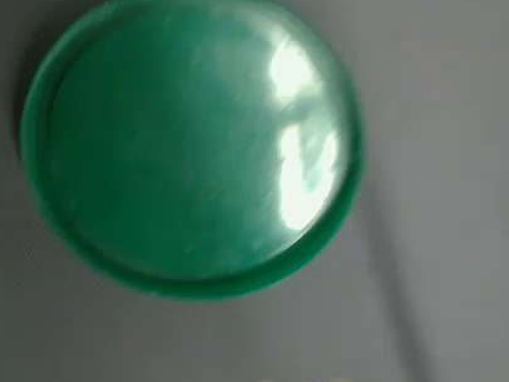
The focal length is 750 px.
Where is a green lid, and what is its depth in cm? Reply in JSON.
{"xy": [191, 137], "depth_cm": 19.5}
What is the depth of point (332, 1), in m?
0.190
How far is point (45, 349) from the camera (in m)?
0.219
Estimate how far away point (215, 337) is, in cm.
22.2
